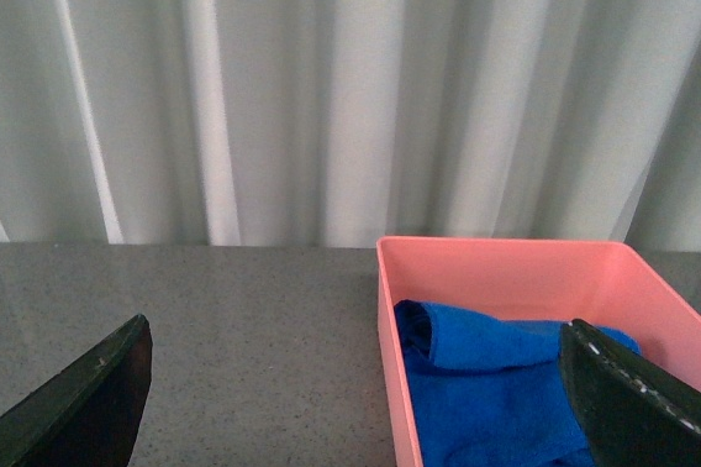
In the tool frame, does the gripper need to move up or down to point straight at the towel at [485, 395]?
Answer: Down.
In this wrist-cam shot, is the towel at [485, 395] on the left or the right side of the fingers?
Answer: Right.
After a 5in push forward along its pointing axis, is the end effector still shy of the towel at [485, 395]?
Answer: Yes.
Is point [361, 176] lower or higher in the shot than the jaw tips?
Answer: Higher.
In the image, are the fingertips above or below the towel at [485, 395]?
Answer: Above.
